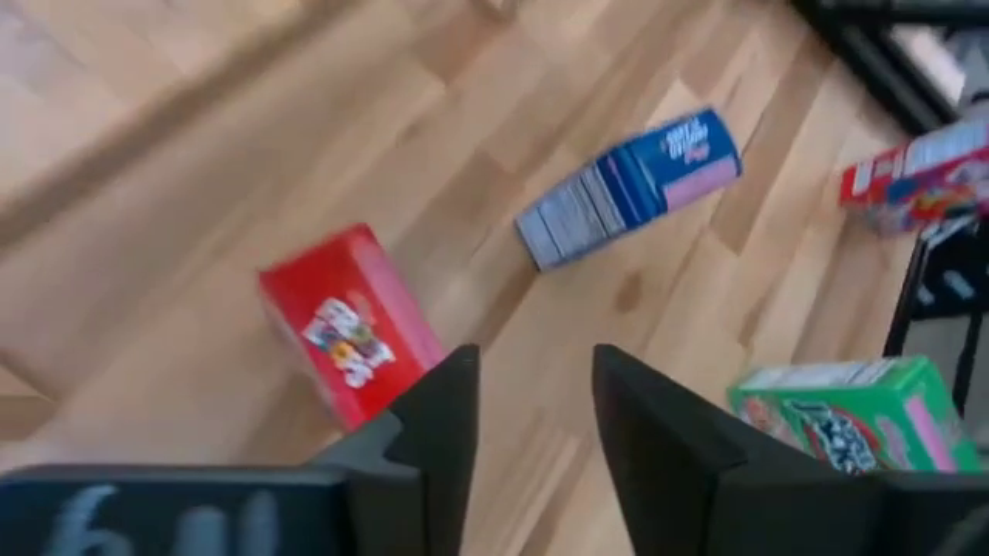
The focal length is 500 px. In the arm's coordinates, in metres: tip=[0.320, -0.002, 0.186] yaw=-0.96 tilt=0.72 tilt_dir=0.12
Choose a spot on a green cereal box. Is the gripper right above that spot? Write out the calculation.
Green cereal box: at (867, 414)
Going straight down, the gripper lands at: (386, 400)
Gap right in the image ≈ 0.271 m
Gap up in the image ≈ -0.008 m
Image right, in the arm's axes = (cos(yaw), sin(yaw)) = (cos(-0.96), sin(-0.96)) = (0.574, -0.819)
Image up, in the arm's axes = (-sin(yaw), cos(yaw)) = (0.819, 0.574)
Move = gap right * image right + gap up * image up = 0.271 * (0.574, -0.819) + (-0.008) * (0.819, 0.574) = (0.149, -0.227) m
New position = tip + move = (0.320, -0.002) + (0.149, -0.227) = (0.469, -0.229) m
Distance to move = sqrt(0.149^2 + (-0.227)^2) = 0.272 m
Lined up (within 0.02 m)? 0.272 >= 0.02, so no
